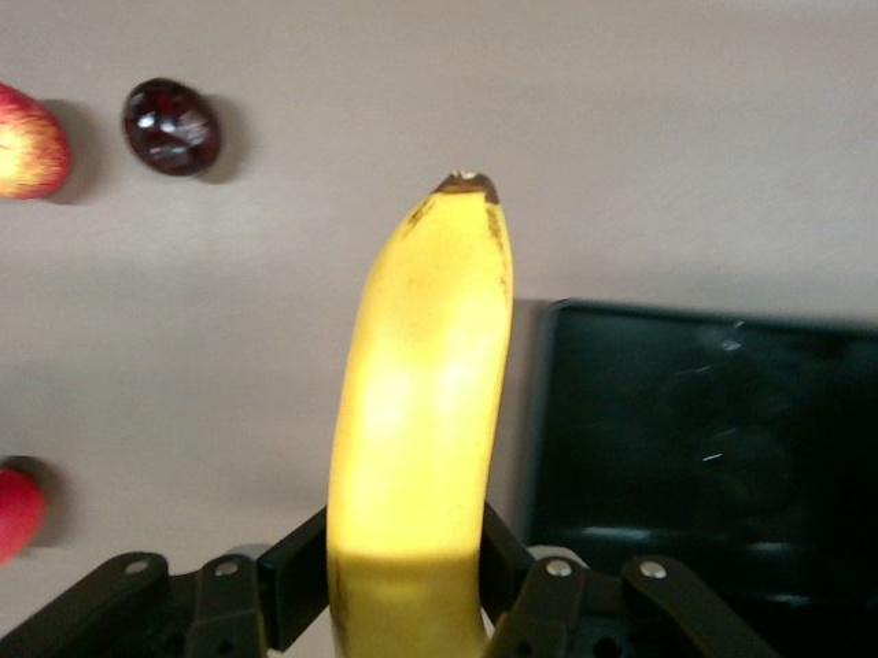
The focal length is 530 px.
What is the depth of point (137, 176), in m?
0.388
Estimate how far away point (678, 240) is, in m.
0.382
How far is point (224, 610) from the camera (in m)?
0.096
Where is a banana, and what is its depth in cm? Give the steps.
Position in the image: (416, 425)
Edges: (339, 409), (496, 421)
Size in the image = sqrt((496 - 339)**2 + (421 - 409)**2) = 157 px
Actual size ~ 3.5 cm
Depth = focal length * actual size / size in the image = 530 * 3.5 / 157 = 11.8 cm
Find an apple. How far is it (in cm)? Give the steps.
Position in the image: (34, 150)
Edges: (34, 100), (34, 196)
Size in the image = 196 - 100 = 96 px
Actual size ~ 6.2 cm
Depth = focal length * actual size / size in the image = 530 * 6.2 / 96 = 34.2 cm
